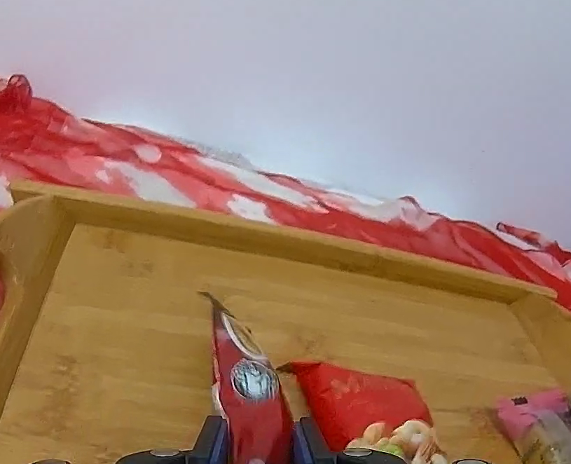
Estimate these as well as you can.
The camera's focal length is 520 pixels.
| camera-to-tray seen at (128, 345) distance | 21 centimetres |
| Euclidean the pink pack seen at (545, 436)–the wall seen at (303, 15) | 44 centimetres |
| the red pack seen at (359, 397) z distance from camera | 18 centimetres |
| the wall seen at (303, 15) z distance from camera | 51 centimetres |
| lens-to-red sachet seen at (251, 401) distance | 15 centimetres |
